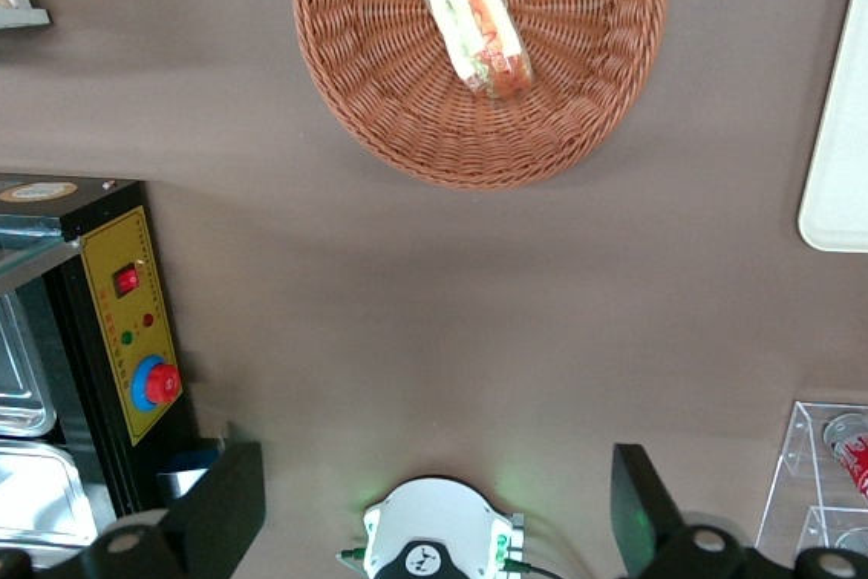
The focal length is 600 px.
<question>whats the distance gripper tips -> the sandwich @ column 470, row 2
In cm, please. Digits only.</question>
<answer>35.1</answer>
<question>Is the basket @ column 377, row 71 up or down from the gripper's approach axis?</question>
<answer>up</answer>
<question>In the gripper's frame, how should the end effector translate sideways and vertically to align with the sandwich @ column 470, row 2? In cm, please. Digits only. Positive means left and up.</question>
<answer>[-0.3, 19.2]</answer>
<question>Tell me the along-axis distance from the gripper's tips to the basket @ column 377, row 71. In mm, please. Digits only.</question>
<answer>398</answer>
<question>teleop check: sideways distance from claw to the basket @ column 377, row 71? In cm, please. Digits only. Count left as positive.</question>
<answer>8.3</answer>
